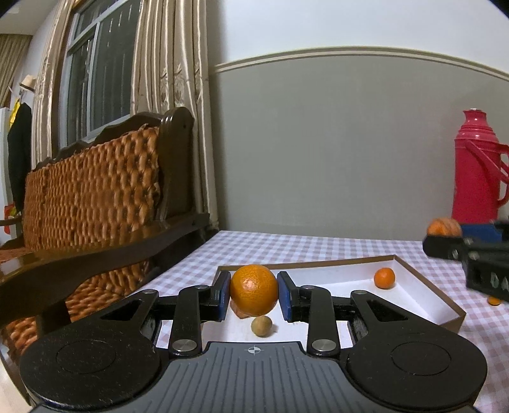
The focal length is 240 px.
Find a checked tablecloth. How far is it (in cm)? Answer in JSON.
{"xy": [350, 251], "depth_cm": 53.7}
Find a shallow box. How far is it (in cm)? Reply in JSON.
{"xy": [414, 273], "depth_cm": 32.2}
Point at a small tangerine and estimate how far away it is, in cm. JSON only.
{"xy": [384, 278], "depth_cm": 35.1}
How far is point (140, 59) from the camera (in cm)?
67.6
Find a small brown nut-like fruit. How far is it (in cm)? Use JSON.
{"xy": [261, 325], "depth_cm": 27.6}
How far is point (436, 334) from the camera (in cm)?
5.3
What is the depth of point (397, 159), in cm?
56.2
